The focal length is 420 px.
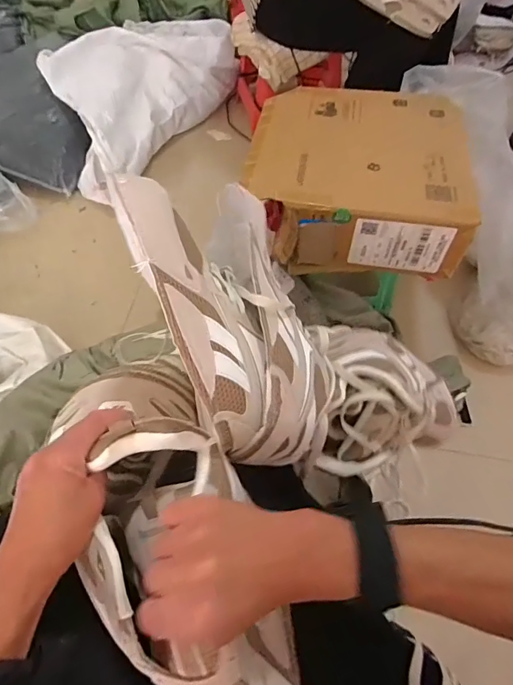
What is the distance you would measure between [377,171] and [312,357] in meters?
0.481

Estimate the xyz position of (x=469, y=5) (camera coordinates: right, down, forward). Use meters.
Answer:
(0.784, -1.239, 1.476)

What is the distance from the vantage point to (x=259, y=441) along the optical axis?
0.339 metres

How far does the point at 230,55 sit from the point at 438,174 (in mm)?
1002

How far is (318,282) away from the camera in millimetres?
891

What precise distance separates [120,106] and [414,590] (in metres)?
1.352

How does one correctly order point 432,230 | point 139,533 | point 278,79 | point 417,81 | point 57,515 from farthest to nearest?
point 278,79
point 417,81
point 432,230
point 139,533
point 57,515

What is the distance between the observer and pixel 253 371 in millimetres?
325

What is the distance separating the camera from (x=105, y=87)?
3.837 ft

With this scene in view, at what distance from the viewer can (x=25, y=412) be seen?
0.646 meters

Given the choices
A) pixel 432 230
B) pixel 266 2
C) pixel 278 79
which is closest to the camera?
pixel 432 230

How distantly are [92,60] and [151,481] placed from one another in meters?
1.277

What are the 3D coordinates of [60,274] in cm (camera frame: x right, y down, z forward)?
(-49.7, -17.4, 104.0)

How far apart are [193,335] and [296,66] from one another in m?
1.176

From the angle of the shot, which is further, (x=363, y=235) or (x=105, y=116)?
(x=105, y=116)

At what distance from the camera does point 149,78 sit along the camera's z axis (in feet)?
4.042

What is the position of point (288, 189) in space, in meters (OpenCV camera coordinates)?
(0.052, -0.250, 0.669)

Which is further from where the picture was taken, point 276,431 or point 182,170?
point 182,170

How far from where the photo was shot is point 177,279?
280mm

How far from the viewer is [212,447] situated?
33.4 centimetres

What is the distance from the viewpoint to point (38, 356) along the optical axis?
0.844m

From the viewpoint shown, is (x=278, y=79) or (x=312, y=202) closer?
(x=312, y=202)

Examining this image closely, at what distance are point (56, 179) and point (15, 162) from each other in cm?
11.7
